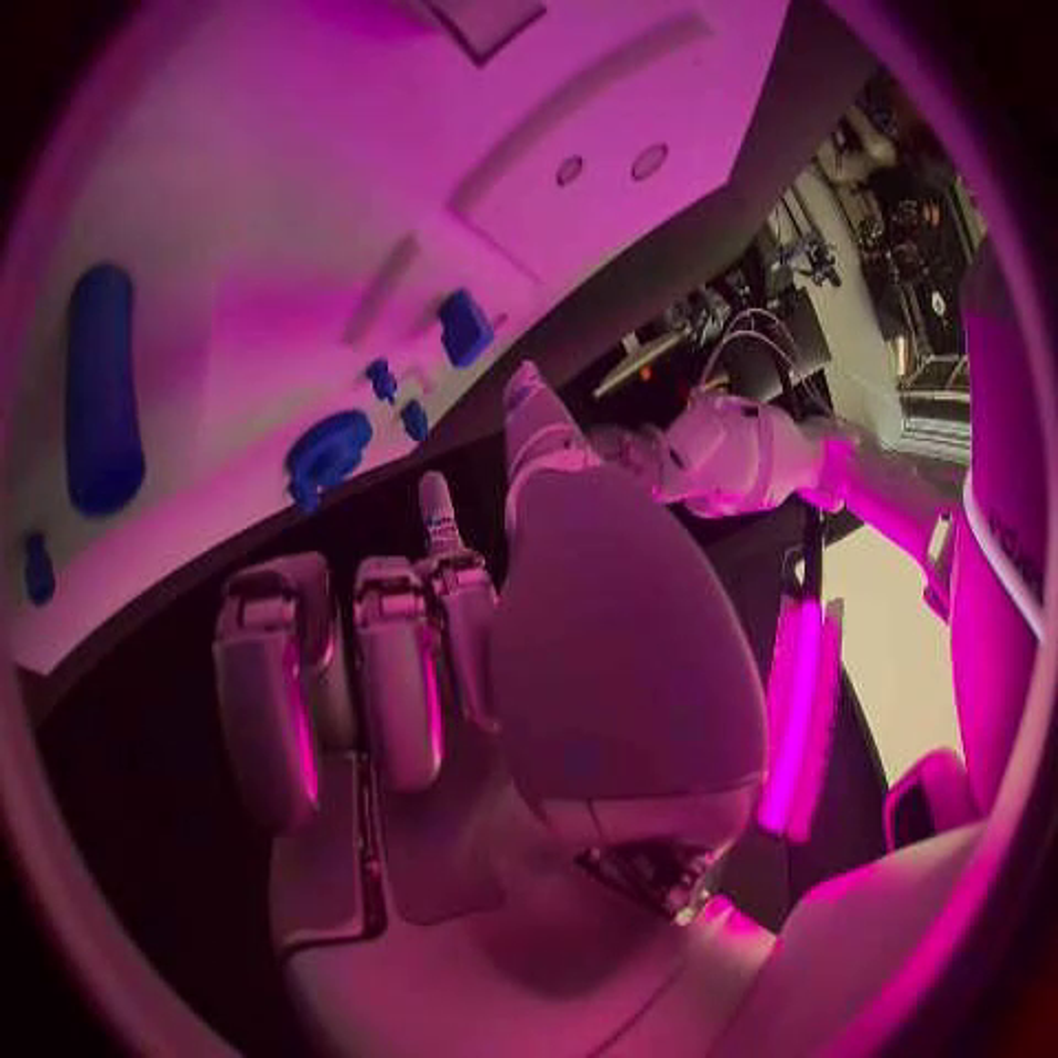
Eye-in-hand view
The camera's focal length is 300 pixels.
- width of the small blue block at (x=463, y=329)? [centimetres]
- Around 2.1 centimetres
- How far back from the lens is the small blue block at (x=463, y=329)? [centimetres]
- Around 12.5 centimetres
